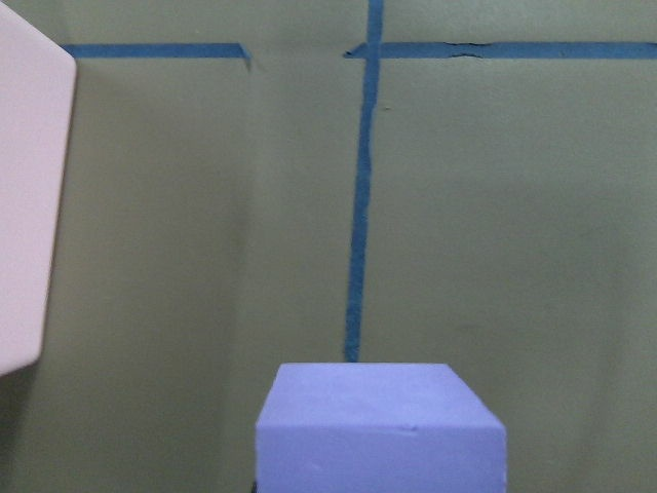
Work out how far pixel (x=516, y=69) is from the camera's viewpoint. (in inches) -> Roughly 11.4 in.
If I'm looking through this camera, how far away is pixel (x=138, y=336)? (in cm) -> Roughly 32.8 cm.
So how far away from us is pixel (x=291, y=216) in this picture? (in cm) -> Roughly 31.2 cm.
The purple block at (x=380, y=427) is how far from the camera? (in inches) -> Roughly 3.9 in.
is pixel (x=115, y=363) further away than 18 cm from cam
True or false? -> True.
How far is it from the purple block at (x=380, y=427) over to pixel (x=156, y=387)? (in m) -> Roughly 0.266 m.
